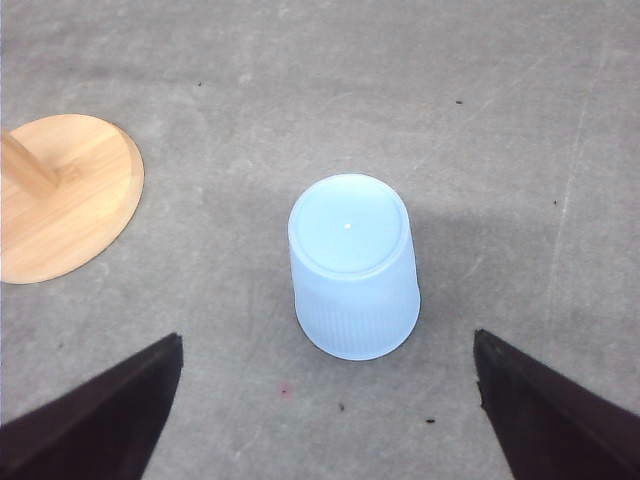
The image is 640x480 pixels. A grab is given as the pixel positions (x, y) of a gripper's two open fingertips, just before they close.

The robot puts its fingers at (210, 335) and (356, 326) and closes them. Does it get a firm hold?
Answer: No

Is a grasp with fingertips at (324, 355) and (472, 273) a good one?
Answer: No

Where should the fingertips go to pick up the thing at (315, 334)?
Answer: [[276, 275], [429, 254]]

